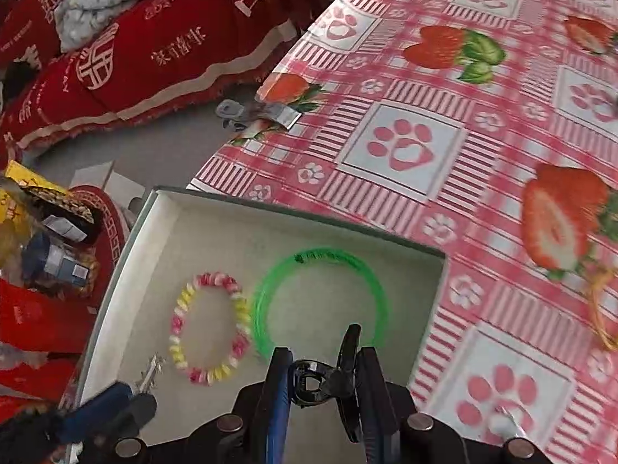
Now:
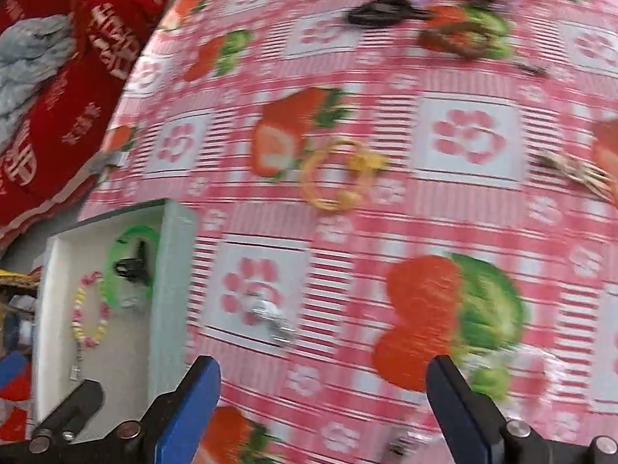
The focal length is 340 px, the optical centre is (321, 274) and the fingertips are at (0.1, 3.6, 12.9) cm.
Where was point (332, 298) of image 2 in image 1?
[577, 438]
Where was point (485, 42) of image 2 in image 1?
out of view
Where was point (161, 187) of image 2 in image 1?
[374, 199]
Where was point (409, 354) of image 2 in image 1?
out of view
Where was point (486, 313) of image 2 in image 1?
out of view
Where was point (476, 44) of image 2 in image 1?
out of view
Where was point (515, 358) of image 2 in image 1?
out of view
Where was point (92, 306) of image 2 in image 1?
[213, 326]
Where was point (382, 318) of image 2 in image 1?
out of view
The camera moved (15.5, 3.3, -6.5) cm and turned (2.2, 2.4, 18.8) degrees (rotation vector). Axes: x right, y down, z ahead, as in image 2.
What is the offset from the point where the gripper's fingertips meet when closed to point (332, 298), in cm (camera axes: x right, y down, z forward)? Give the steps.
Same point in image 1: (577, 438)
Lens distortion: too large to triangulate
Depth by eye ≈ 20.1 cm
Right of the camera = (x − centre x) × depth / focal length = (332 − 321) × 20.1 / 340 = 0.7 cm
Down from the camera = (y − centre y) × depth / focal length = (298 − 274) × 20.1 / 340 = 1.4 cm
Offset = (right, down, depth) − fingertips = (0.7, 1.4, 20.1) − (0.1, 3.6, 12.9) = (0.6, -2.2, 7.2) cm
If I closed now, would that point be between the fingertips? no
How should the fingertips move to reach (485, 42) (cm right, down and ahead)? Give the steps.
Same point in image 1: out of view, so can't triangulate
Depth by eye ≈ 19.1 cm
Right of the camera ≈ 12.5 cm
Down from the camera ≈ -17.7 cm
Offset = (right, down, depth) − fingertips = (12.5, -17.7, 19.1) − (0.1, 3.6, 12.9) = (12.4, -21.3, 6.2) cm
If I closed now, would that point be between the fingertips? no
